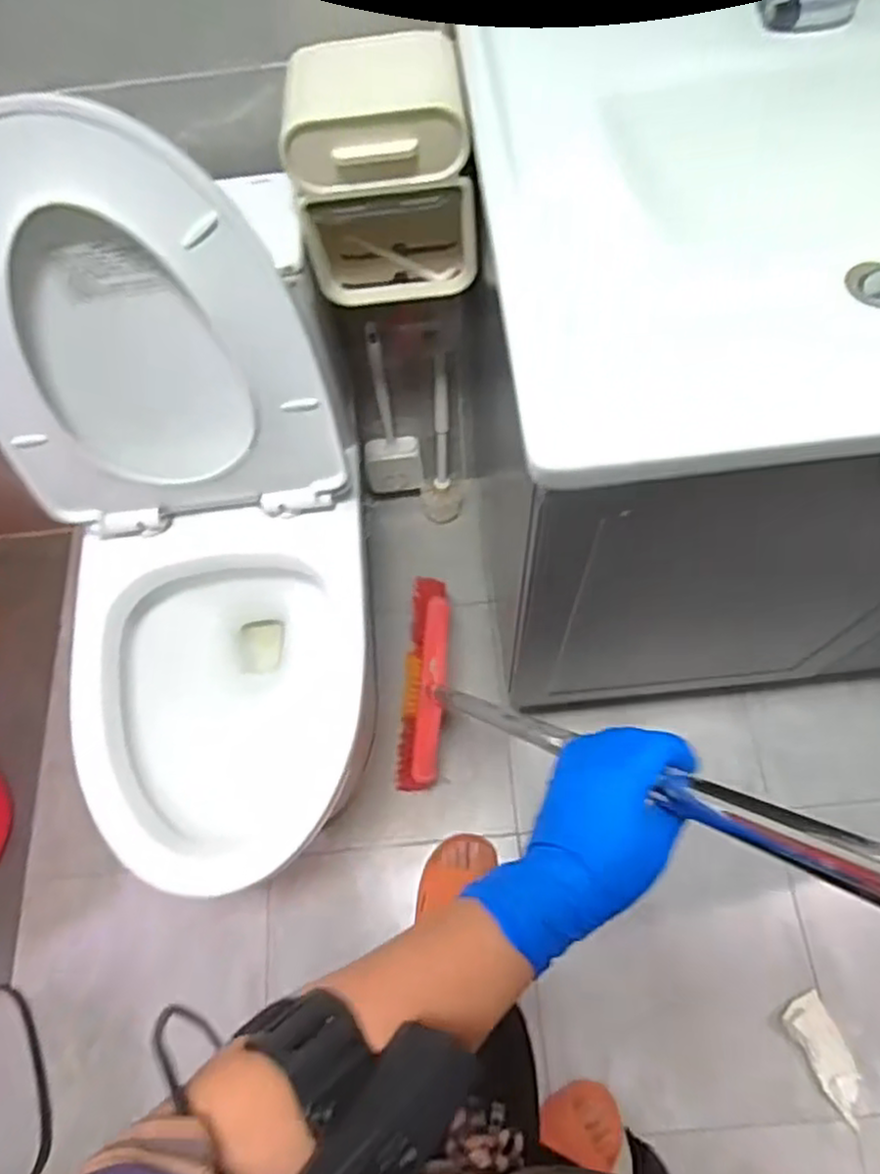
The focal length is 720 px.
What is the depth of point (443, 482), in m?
1.194
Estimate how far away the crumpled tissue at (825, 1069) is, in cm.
98.7
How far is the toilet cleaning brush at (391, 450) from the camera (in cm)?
117.8
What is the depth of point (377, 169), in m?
0.689
